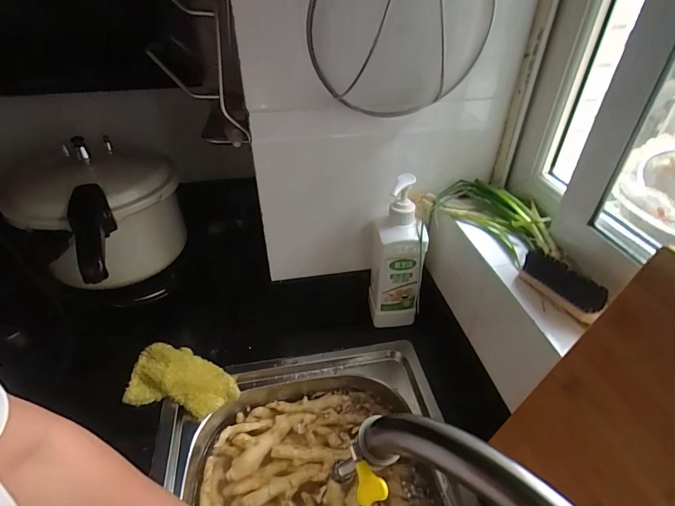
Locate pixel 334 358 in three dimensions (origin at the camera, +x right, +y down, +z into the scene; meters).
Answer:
(-0.004, 0.183, 0.653)

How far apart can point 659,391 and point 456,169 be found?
0.411m

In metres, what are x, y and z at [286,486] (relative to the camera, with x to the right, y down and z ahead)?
(-0.074, 0.343, 0.551)

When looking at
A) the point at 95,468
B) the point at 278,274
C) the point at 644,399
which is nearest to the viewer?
the point at 644,399

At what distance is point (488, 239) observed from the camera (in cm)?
53.8

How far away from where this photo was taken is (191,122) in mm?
918

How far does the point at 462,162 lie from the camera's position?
0.608 metres

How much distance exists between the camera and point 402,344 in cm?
66.5

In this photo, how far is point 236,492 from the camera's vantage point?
1.809ft

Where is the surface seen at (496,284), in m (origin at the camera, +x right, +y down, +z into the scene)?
(0.255, 0.050, 0.602)

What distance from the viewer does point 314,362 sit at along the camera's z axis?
0.645 metres

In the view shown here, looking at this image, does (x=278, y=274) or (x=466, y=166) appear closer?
(x=466, y=166)

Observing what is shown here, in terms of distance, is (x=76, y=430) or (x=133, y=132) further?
(x=133, y=132)

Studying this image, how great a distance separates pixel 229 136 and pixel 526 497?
0.548 m

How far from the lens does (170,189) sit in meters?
0.632

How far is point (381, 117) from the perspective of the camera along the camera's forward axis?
1.698 feet

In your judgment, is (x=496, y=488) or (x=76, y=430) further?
(x=76, y=430)

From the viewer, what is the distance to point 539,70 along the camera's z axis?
53.0 cm

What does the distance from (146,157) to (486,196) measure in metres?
0.600

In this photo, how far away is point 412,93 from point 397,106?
1.03 inches

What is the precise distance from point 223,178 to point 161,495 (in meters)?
0.764

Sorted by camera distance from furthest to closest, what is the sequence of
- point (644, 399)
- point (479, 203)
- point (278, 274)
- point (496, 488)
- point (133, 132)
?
point (133, 132)
point (278, 274)
point (479, 203)
point (644, 399)
point (496, 488)

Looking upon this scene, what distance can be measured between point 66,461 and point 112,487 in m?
0.050
